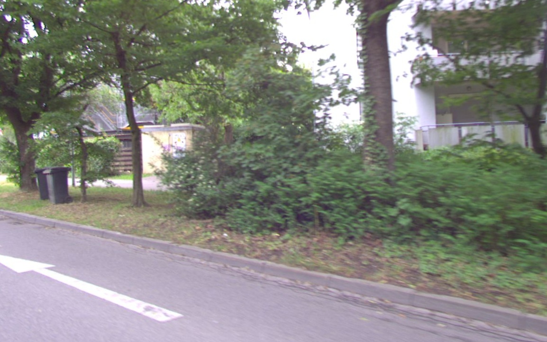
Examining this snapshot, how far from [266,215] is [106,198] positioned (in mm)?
8948

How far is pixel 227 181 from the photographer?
804 centimetres

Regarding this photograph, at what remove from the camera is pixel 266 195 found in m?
7.04

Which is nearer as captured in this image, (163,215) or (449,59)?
(449,59)

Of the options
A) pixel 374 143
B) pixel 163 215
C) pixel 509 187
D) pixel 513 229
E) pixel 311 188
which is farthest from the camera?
pixel 163 215

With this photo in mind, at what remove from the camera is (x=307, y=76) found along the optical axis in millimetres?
8767

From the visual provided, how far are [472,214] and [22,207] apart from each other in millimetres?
12452

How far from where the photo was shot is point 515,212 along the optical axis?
5.13 meters

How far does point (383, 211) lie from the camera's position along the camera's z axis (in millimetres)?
6141

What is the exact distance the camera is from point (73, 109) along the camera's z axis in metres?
15.3

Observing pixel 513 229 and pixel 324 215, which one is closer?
pixel 513 229

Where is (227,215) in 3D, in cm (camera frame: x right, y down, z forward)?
(-80, 74, 831)

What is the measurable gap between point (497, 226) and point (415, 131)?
15569 mm

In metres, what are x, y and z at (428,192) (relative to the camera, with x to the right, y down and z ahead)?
(1.98, 0.26, 6.04)

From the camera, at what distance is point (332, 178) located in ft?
21.3

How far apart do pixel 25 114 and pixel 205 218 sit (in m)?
8.74

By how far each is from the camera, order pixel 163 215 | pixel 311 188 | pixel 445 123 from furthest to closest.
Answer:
pixel 445 123, pixel 163 215, pixel 311 188

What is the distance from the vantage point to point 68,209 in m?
12.1

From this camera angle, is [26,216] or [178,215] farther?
[26,216]

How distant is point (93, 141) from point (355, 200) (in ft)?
28.1

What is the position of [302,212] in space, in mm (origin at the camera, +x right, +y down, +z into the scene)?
(413, 564, 6739)

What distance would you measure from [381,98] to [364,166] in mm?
920

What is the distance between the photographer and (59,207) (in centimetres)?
1219
